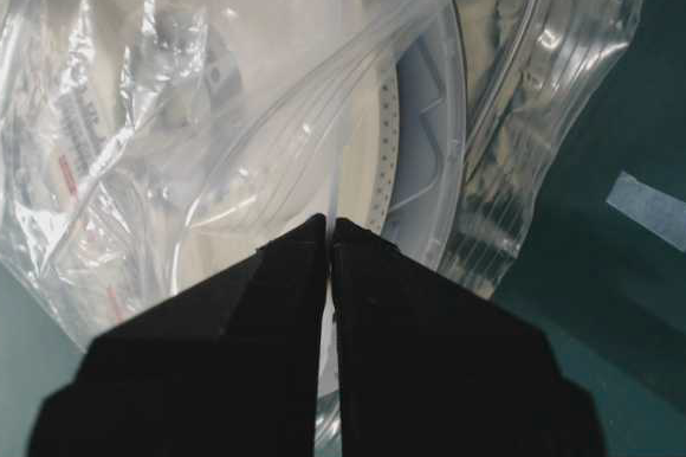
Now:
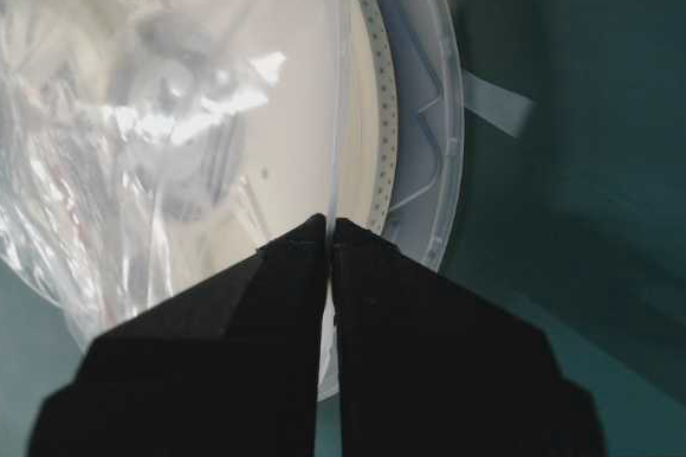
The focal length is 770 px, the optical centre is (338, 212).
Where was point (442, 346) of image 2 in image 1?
on the gripper
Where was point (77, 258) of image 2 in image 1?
hidden
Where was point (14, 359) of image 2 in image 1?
hidden
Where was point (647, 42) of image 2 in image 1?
out of view
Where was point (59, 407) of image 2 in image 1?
on the gripper
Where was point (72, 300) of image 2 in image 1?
hidden
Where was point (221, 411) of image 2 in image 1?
on the gripper
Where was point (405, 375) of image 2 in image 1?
on the gripper
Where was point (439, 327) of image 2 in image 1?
on the gripper
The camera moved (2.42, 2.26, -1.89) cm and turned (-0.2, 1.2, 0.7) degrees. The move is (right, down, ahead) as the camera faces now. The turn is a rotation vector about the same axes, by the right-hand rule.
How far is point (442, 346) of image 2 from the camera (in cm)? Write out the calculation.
Match in image 1: it moves with the camera, so can't triangulate
Depth ≈ 8.4 cm
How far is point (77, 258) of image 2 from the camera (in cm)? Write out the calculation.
Match in image 1: hidden, so can't triangulate
Depth ≈ 25.4 cm
